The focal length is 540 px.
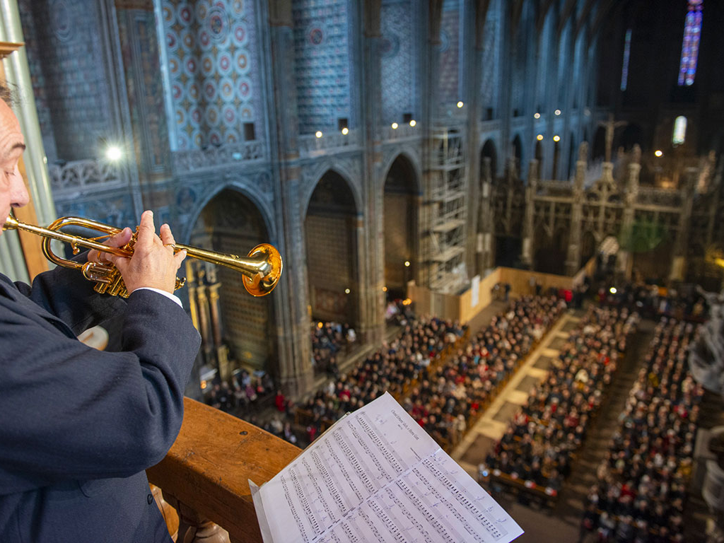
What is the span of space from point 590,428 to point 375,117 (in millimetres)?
11064

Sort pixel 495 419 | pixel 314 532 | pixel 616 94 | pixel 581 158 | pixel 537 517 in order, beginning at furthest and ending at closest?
pixel 616 94 > pixel 581 158 > pixel 495 419 > pixel 537 517 > pixel 314 532

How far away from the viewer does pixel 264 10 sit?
13.5 m

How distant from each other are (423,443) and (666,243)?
1019 inches

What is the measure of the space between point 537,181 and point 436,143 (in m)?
6.18

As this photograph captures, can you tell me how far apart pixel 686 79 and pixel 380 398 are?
42835mm

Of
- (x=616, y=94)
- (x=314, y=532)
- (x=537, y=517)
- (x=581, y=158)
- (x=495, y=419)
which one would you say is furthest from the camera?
(x=616, y=94)

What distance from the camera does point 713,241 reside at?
842 inches

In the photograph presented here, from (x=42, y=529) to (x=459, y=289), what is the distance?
70.4 ft

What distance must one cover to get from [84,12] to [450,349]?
13.7 m

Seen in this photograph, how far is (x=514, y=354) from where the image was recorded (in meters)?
17.4

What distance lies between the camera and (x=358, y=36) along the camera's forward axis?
664 inches

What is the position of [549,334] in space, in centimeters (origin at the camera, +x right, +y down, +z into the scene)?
(703, 237, 2059)

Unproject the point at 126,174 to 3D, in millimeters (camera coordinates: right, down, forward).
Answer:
(-4758, -1967, 10892)

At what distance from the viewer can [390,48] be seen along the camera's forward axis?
21018 millimetres

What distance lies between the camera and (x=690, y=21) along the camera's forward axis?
35411mm

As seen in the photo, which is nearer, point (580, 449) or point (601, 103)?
point (580, 449)

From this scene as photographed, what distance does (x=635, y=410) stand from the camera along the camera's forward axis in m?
13.6

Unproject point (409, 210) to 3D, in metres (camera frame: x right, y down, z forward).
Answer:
(1.93, -2.48, 22.13)

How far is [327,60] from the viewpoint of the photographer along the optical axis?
1731cm

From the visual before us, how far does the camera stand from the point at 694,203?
21.5 m

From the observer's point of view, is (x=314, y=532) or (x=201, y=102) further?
(x=201, y=102)

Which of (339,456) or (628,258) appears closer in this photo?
(339,456)
